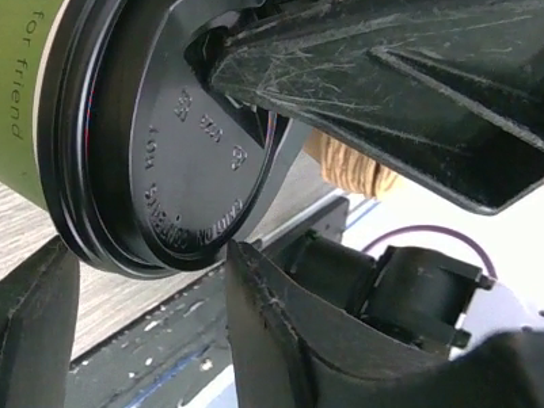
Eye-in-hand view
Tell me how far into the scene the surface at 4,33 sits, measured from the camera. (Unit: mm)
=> 117 millimeters
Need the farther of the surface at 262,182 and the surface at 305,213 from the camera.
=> the surface at 305,213
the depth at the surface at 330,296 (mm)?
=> 489 millimeters
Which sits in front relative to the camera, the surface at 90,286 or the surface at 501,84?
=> the surface at 501,84
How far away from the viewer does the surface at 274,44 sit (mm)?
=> 121 millimeters
